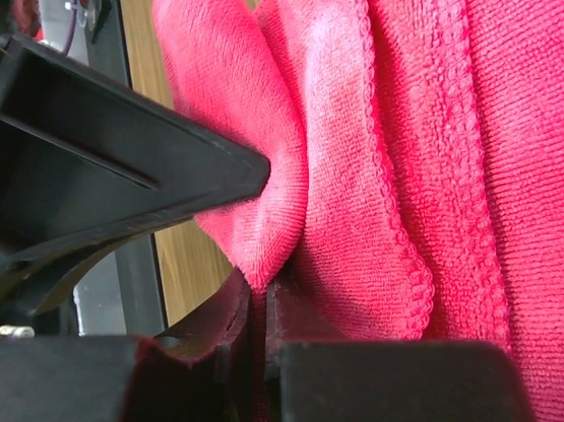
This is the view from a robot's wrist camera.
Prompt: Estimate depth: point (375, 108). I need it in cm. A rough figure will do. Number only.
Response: 11

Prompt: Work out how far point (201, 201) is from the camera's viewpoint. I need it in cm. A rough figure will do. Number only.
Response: 13

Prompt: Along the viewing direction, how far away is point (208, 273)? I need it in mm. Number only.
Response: 218

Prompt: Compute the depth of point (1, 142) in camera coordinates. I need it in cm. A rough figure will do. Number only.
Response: 12

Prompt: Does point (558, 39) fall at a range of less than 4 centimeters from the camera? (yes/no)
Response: no

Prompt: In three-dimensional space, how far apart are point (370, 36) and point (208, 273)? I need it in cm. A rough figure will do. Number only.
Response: 15

